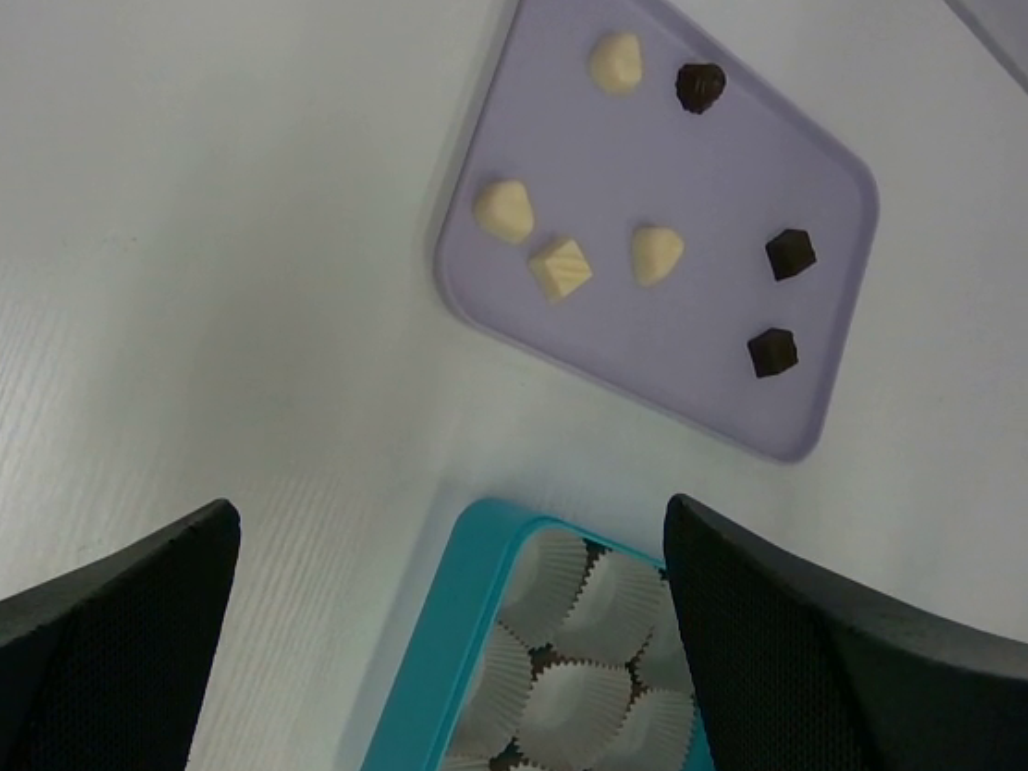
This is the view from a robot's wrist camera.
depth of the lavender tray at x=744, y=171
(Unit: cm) about 45.9 cm
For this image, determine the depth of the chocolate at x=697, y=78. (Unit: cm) about 42.2 cm
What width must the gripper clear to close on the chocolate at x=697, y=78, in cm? about 2.7 cm
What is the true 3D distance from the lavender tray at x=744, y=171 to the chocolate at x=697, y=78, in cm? about 7.0 cm
